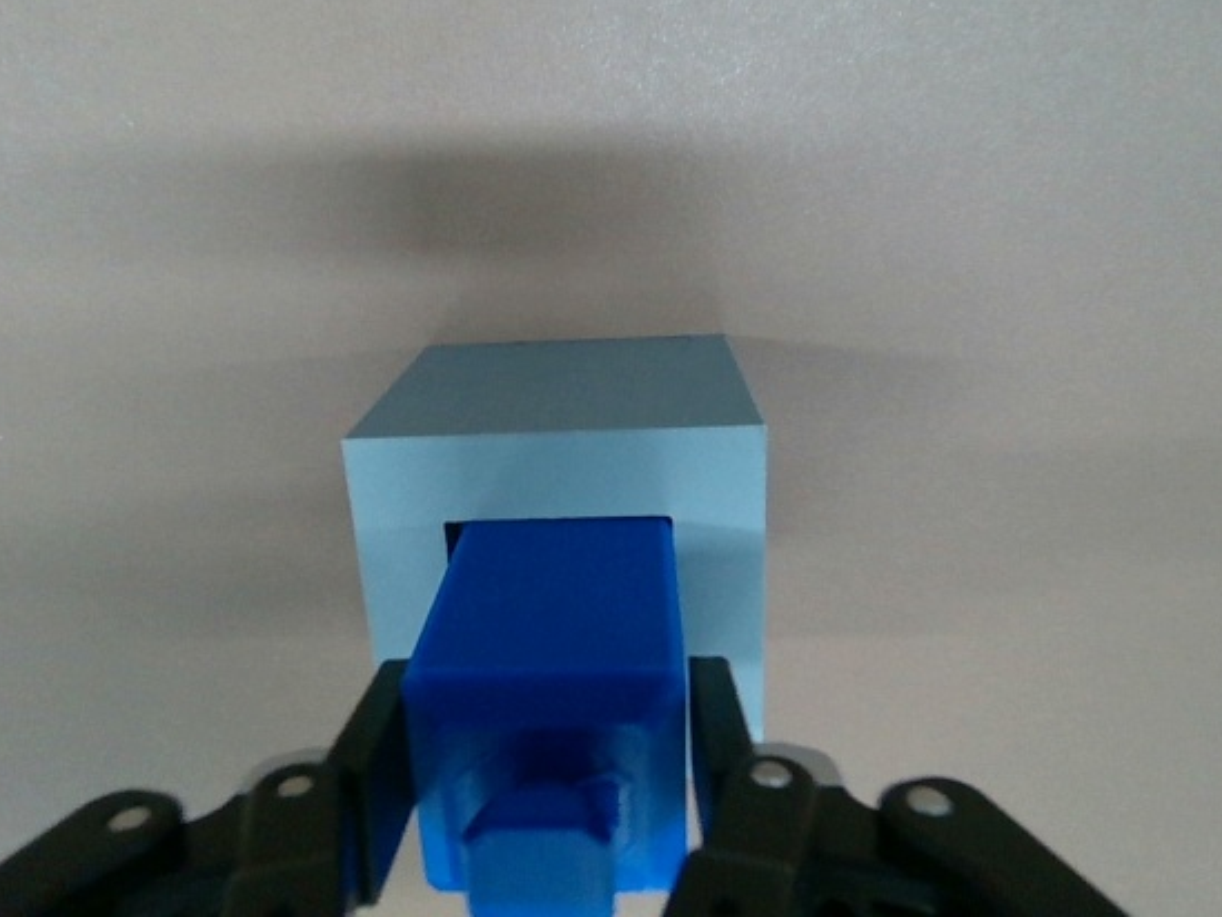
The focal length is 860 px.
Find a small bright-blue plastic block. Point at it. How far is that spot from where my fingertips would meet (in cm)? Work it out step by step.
Where the fingertips would meet: pixel (561, 679), depth ≈ 15.5 cm
Small bright-blue plastic block: pixel (544, 684), depth ≈ 13.3 cm
Forward = object depth − fingertip depth = 13.3 − 15.5 = -2.2 cm
Right of the fingertips ≈ -0.1 cm
Down from the fingertips ≈ -0.7 cm
Distance = √(forward² + right² + down²) = √((-2.2)² + (-0.1)² + (-0.7)²) = 2.3 cm
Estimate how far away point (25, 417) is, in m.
0.264
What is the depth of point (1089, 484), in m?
0.265
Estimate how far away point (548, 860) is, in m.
0.122
